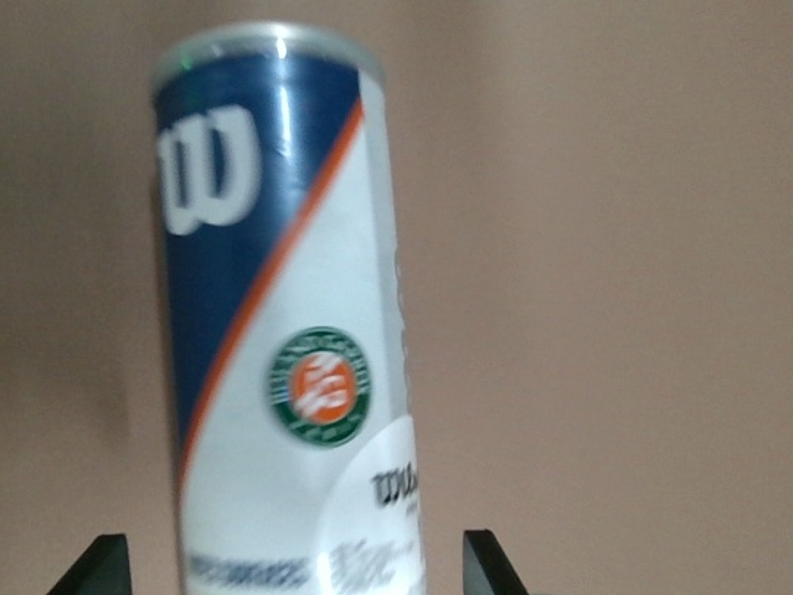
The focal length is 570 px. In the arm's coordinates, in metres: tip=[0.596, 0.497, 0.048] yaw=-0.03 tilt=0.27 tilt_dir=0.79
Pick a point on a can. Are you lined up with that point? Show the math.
Can: at (304, 576)
Where the gripper would land: (298, 544)
Gap right in the picture ≈ -0.001 m
Gap up in the picture ≈ -0.002 m
Picture right, in the arm's axes = (cos(yaw), sin(yaw)) = (cos(-0.03), sin(-0.03)) = (1.000, -0.030)
Picture up, in the arm's axes = (-sin(yaw), cos(yaw)) = (0.030, 1.000)
Move = gap right × picture right + gap up × picture up = -0.001 × (1.000, -0.030) + (-0.002) × (0.030, 1.000) = (-0.001, -0.002) m
Goal = tip + move = (0.596, 0.497) + (-0.001, -0.002) = (0.595, 0.495) m
Length of the move = √((-0.001)² + (-0.002)²) = 0.002 m
Lined up (within 0.02 m)? 0.002 < 0.02, so yes
